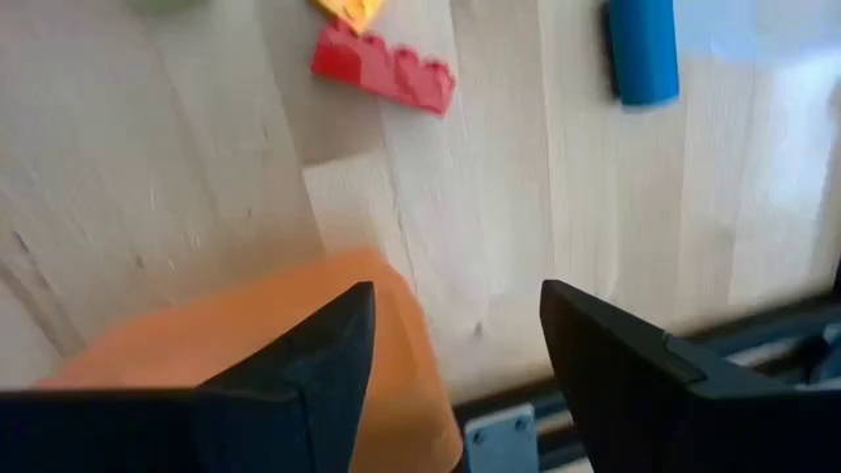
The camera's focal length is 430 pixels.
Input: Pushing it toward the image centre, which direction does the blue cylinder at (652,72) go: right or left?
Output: left
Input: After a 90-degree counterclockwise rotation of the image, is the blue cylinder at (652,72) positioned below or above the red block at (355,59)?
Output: above
